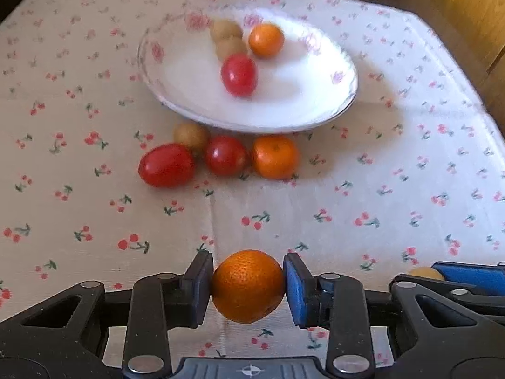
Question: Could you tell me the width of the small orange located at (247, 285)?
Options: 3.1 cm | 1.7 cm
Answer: 3.1 cm

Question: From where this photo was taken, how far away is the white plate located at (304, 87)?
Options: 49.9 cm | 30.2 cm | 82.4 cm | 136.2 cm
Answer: 30.2 cm

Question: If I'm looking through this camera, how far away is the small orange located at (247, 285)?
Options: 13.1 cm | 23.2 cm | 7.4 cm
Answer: 13.1 cm

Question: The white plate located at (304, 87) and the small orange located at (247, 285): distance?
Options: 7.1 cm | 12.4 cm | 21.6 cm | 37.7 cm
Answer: 21.6 cm

